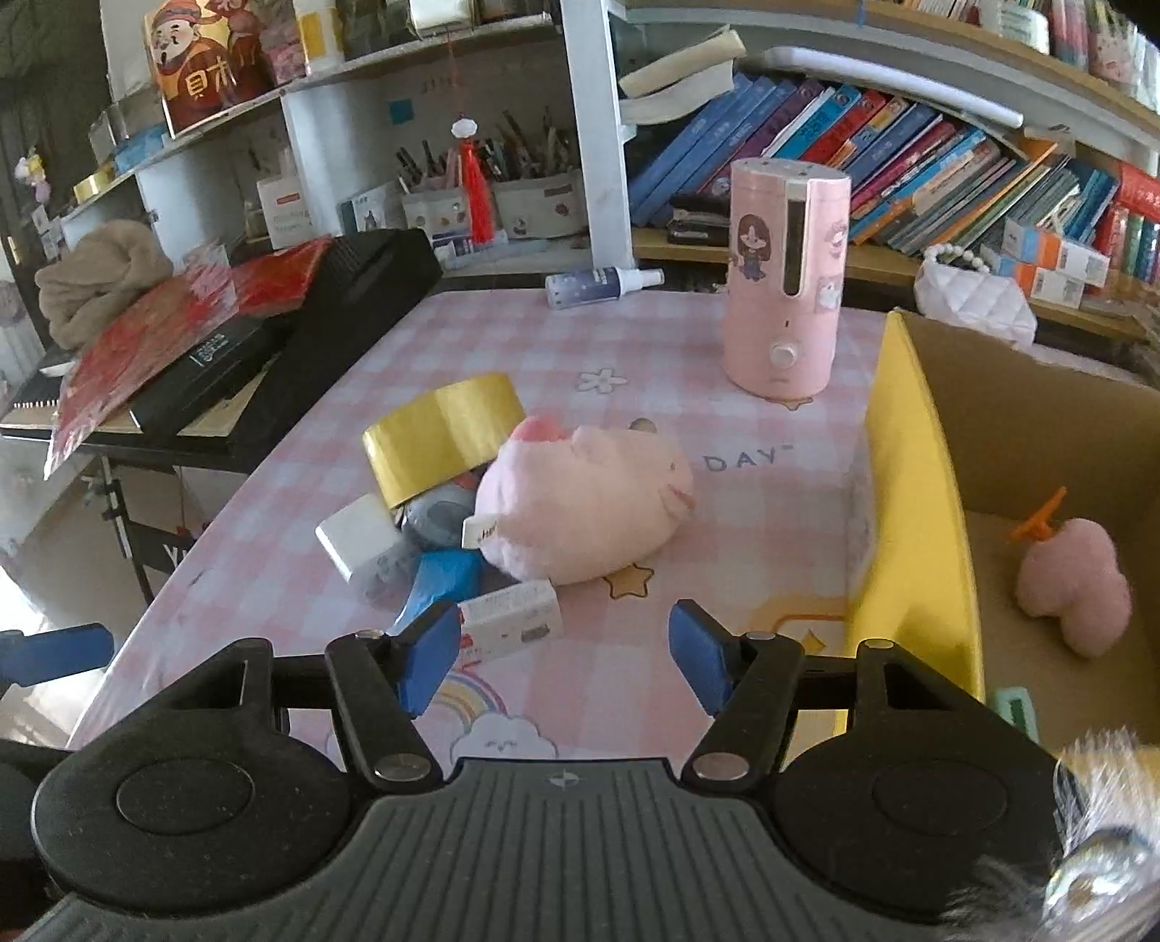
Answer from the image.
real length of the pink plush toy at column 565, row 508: 10.0 cm
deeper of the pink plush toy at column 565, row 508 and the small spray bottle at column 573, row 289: the small spray bottle
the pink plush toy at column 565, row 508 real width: 7.1 cm
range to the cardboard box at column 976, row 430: 23.1 cm
